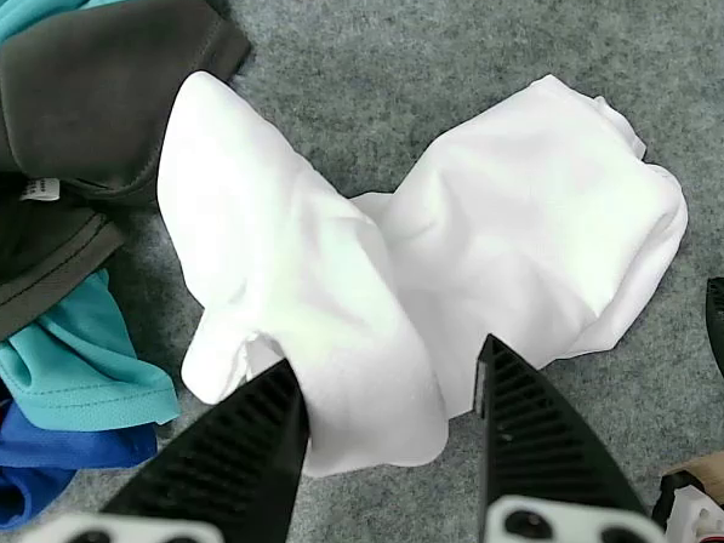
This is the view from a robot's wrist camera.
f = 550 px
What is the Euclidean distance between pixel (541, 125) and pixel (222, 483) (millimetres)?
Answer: 198 millimetres.
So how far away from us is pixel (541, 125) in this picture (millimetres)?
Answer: 232 millimetres.
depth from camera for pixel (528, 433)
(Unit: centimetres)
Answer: 9.7 centimetres.
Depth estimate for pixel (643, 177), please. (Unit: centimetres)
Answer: 21.9 centimetres.
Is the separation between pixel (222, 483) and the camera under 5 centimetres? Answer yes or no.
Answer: No.
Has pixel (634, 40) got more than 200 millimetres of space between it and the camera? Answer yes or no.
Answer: Yes.
